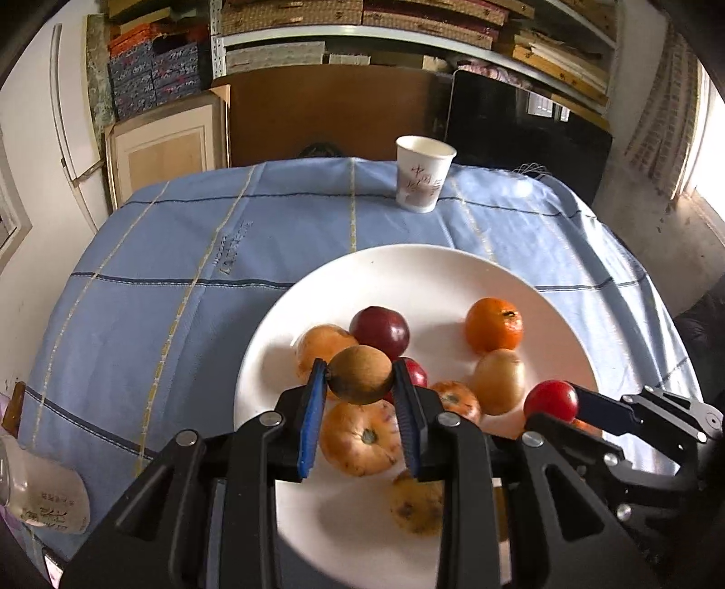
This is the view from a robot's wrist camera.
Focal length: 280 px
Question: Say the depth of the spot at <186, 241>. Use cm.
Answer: 27.6 cm

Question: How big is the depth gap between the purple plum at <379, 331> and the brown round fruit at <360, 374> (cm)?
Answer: 6.0 cm

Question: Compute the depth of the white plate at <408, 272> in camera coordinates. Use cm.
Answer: 23.2 cm

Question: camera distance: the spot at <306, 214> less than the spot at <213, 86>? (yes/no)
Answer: Yes

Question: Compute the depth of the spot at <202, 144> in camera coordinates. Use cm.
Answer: 85.1 cm

